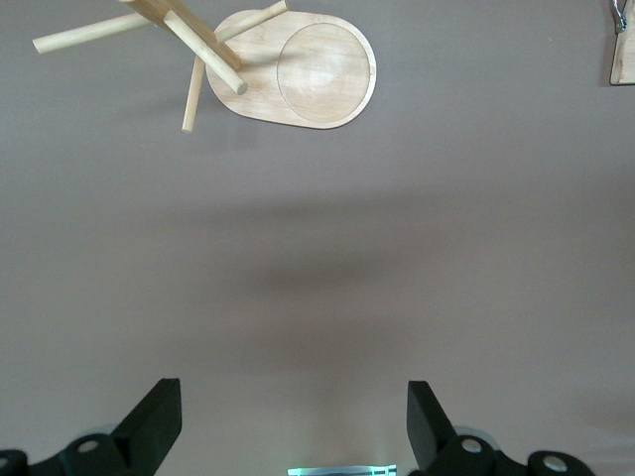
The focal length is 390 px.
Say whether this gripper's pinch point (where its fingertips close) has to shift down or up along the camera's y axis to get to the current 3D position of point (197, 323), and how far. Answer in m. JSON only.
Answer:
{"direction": "down", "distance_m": 0.065}

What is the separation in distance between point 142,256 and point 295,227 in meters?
0.231

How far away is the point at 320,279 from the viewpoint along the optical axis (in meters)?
0.579

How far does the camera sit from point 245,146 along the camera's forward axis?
52.2 cm

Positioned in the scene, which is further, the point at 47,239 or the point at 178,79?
the point at 47,239

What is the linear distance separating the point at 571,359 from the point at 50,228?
0.833 meters

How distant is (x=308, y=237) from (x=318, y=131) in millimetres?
149

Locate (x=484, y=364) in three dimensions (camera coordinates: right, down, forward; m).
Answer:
(0.269, 0.200, 0.626)

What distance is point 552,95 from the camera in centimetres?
50.7

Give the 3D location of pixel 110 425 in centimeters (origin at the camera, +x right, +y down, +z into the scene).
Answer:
(-35.9, 31.5, 65.2)

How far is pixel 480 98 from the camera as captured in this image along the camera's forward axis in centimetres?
50.7

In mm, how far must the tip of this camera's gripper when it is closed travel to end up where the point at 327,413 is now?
537

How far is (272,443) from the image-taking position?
668mm

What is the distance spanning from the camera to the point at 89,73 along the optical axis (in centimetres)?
49.3

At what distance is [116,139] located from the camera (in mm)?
517

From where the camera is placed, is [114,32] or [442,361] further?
[442,361]

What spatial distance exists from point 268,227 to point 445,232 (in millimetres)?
258

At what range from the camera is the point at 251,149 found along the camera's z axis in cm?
52.3

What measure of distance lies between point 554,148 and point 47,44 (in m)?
0.579

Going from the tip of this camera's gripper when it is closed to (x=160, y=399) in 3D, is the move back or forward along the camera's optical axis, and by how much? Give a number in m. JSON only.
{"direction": "back", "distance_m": 0.033}

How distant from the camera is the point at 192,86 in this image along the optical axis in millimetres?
362

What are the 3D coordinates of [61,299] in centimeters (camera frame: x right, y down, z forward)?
(-39.7, 8.8, 58.3)

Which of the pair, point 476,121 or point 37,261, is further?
point 37,261

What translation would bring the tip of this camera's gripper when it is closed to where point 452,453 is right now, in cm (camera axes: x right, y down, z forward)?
(4.5, -0.6, -6.3)

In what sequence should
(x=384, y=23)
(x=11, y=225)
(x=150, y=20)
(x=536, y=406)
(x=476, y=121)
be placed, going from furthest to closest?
(x=536, y=406) → (x=11, y=225) → (x=476, y=121) → (x=384, y=23) → (x=150, y=20)

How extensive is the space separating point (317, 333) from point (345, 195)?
223 mm

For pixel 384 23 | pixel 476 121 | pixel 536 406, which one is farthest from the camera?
pixel 536 406
